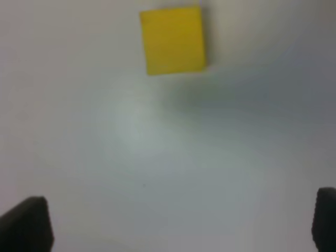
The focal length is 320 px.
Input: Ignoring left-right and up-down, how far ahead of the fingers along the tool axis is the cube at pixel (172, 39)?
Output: 0.125 meters more.
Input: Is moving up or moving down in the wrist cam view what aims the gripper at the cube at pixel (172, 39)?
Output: Up.
